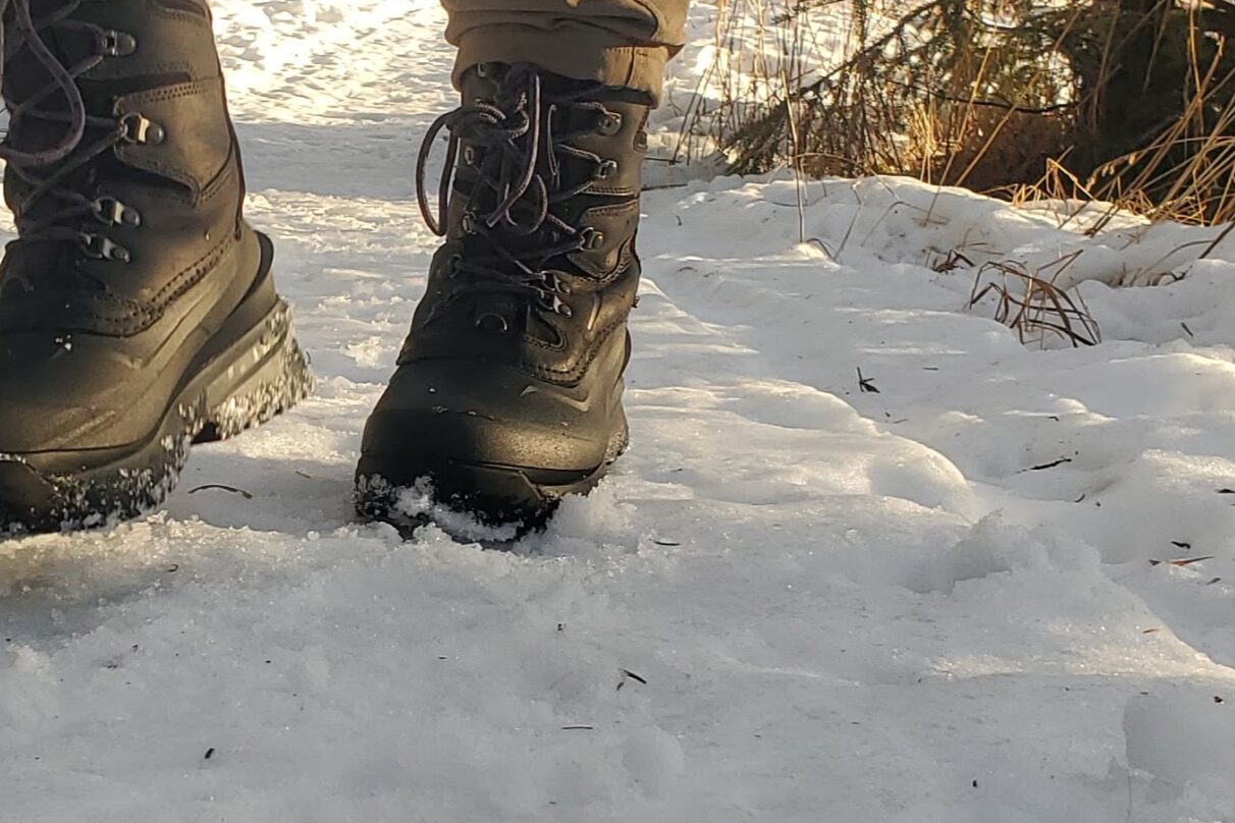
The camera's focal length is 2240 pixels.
What is the longest measurement of the boot's toe cap at <489, 427>? Answer: 116 mm
Camera distance of the boot's toe cap at <489, 427>? Answer: 992 mm
